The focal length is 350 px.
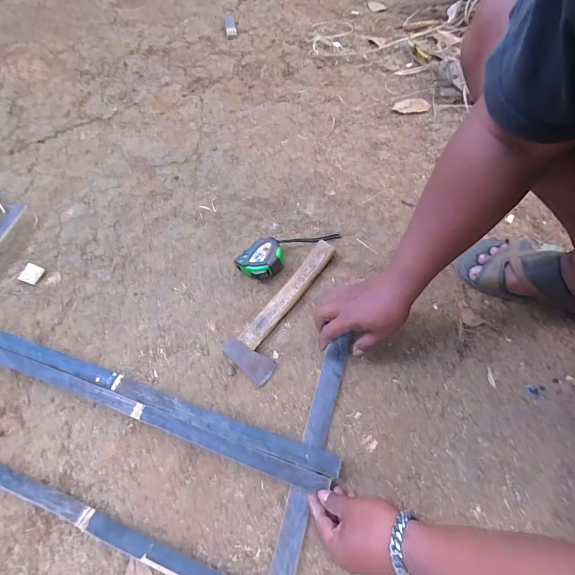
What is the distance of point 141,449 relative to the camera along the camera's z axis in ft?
1.73

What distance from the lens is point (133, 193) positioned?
30.18 inches

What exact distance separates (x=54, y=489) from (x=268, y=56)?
3.562 feet

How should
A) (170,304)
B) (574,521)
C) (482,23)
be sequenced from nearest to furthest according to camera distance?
1. (482,23)
2. (574,521)
3. (170,304)

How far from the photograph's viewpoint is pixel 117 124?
2.912 ft

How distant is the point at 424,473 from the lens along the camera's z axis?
48.4 centimetres

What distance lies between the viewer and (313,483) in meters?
0.47

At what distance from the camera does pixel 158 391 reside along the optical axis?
0.54m

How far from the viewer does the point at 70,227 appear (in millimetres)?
711

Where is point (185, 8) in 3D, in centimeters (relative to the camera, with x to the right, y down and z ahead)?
(-33.5, -91.5, 113.6)

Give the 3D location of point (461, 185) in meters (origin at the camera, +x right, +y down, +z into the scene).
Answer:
(0.178, -0.105, 0.355)

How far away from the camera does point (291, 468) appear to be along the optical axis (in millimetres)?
480

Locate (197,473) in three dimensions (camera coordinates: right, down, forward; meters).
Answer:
(-0.132, 0.273, 0.505)

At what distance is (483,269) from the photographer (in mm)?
584

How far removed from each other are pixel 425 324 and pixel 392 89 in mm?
614

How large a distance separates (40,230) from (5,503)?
1.628 feet

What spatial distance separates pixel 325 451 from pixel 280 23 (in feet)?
3.82

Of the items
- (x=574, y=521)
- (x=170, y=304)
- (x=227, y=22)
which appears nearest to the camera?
(x=574, y=521)

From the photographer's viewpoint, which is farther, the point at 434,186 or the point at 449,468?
the point at 449,468

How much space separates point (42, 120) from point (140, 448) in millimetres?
886

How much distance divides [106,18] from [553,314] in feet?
4.96

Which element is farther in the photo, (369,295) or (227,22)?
(227,22)

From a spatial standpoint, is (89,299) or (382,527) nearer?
(382,527)
